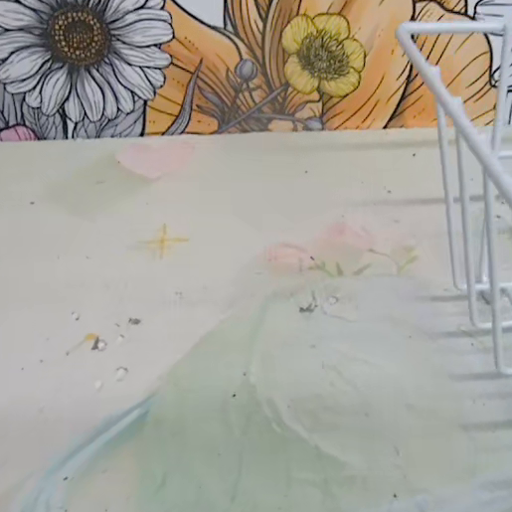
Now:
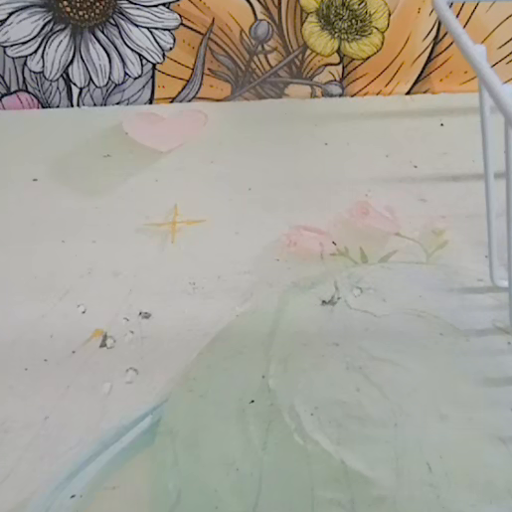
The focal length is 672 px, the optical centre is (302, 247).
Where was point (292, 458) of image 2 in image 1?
[270, 444]
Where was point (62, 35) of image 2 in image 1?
[59, 73]
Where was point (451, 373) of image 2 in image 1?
[419, 370]
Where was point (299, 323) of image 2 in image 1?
[278, 328]
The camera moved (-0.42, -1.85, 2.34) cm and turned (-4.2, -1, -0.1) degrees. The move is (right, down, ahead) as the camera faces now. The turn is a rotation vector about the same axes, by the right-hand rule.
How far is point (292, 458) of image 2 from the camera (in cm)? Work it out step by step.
In image 1: (270, 444)
Lens distortion: small, but non-square pixels can throw off triangulation
Depth ≈ 23.7 cm
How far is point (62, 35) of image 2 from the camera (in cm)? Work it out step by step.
In image 1: (59, 73)
Lens distortion: small, but non-square pixels can throw off triangulation
Depth ≈ 43.8 cm
